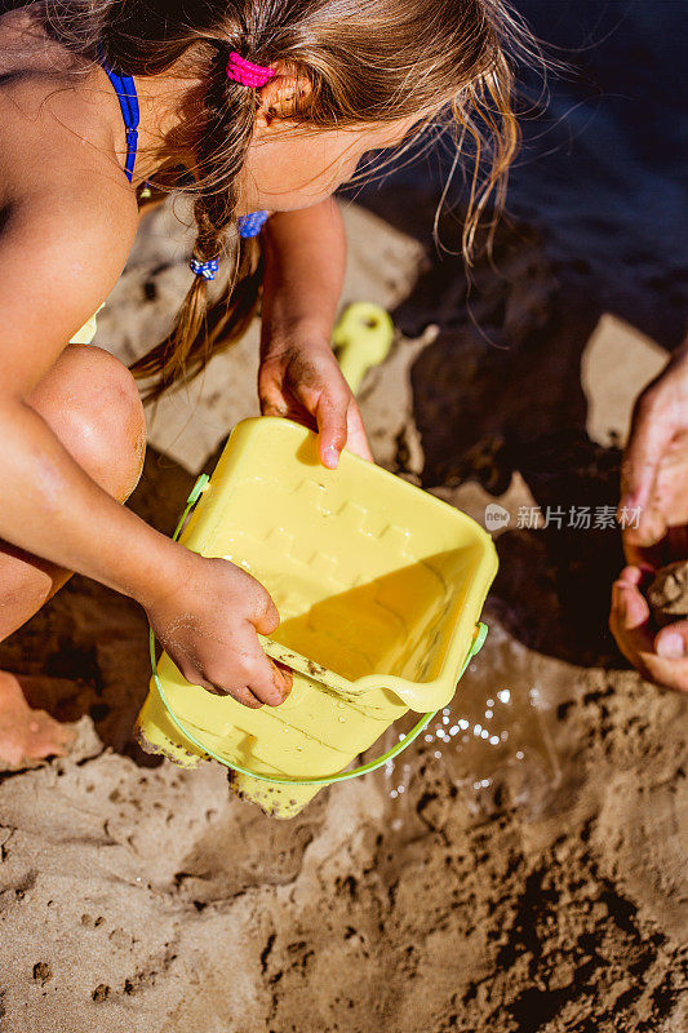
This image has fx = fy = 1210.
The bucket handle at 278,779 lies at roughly 63 cm from the camera.
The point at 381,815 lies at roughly 73 cm from the camera.
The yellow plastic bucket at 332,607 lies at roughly 72 cm from the camera.
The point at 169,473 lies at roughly 84 cm from the camera.
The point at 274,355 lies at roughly 74 cm from the camera.
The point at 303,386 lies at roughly 70 cm from the camera.
